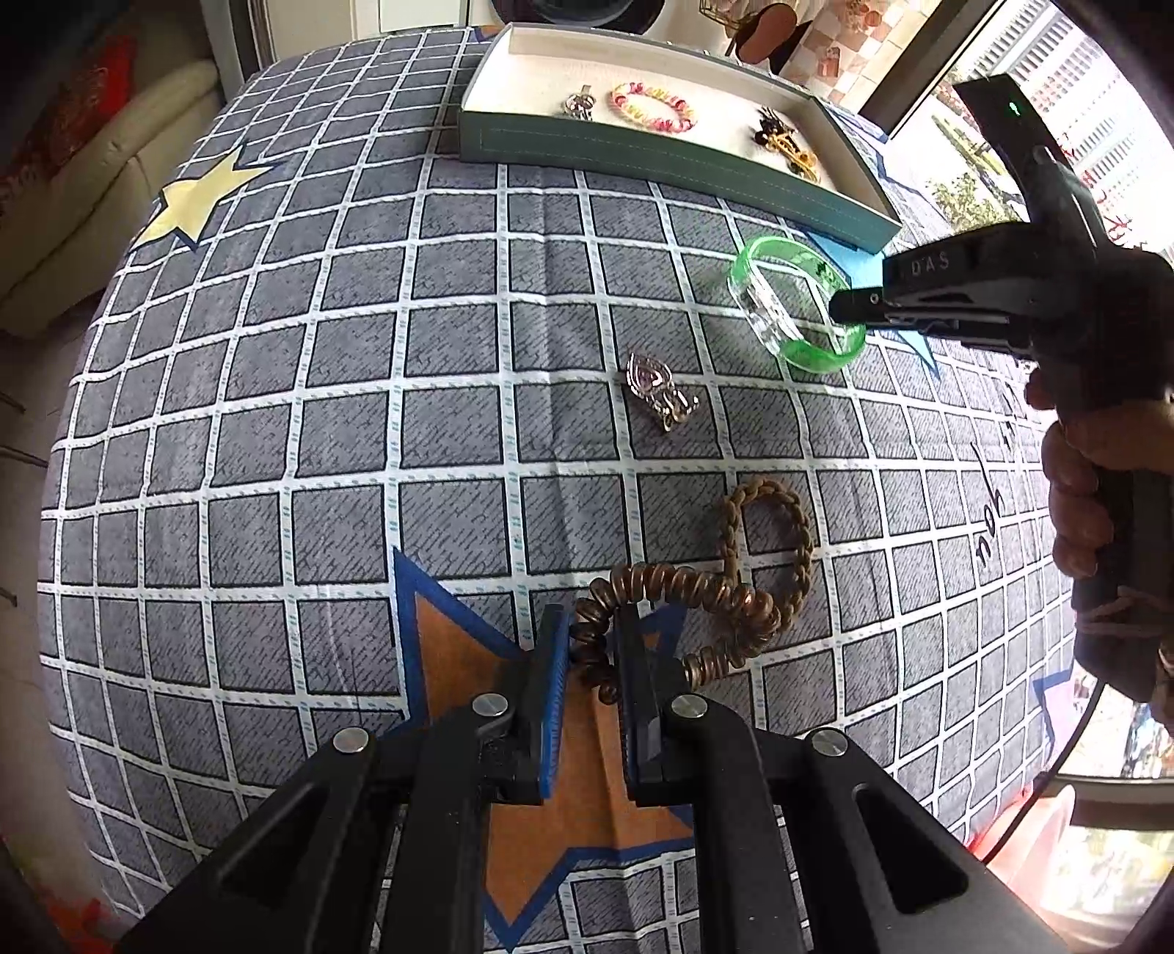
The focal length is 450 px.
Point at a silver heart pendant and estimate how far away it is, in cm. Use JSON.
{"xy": [657, 390], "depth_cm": 17.2}
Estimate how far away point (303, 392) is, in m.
0.149
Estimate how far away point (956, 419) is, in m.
0.220
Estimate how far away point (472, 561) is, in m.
0.149
